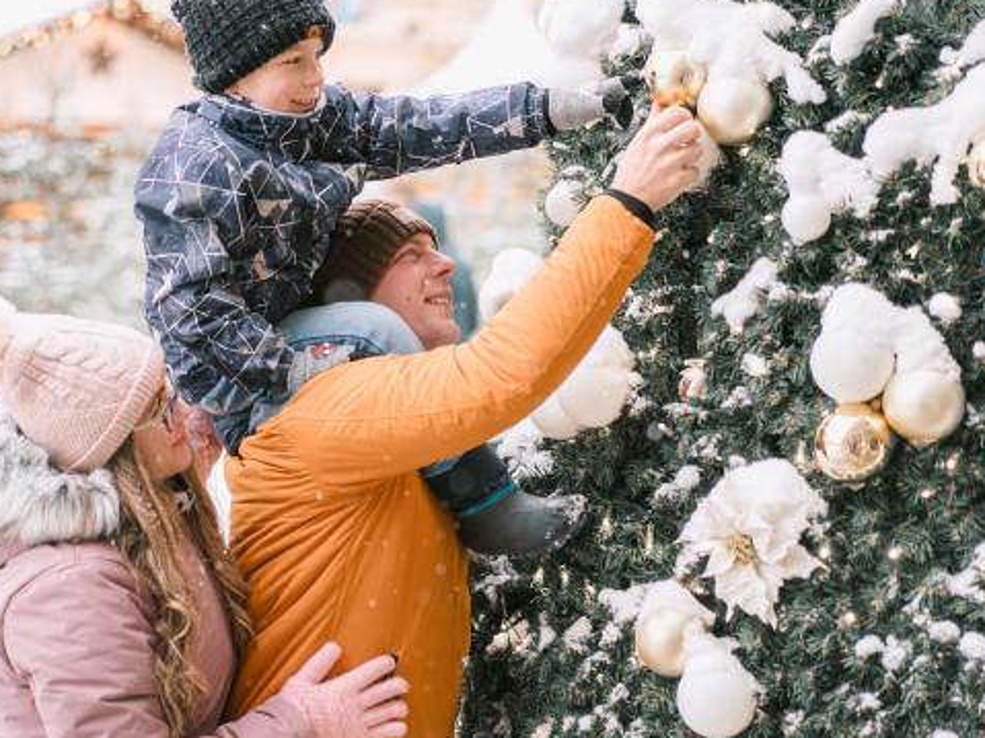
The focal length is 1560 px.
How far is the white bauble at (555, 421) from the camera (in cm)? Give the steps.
Endpoints: (545, 401), (571, 438)
True size: about 5.4 cm
Size in the image = sqrt((571 - 545)^2 + (438 - 401)^2) = 45 px
Depth = focal length * true size / size in the image = 1560 * 5.4 / 45 = 187.2 cm
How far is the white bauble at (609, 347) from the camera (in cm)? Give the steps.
Endpoints: (583, 360), (635, 360)
True size: about 6.0 cm
Size in the image = 635 - 583 = 52 px
Depth = focal length * true size / size in the image = 1560 * 6.0 / 52 = 180.0 cm
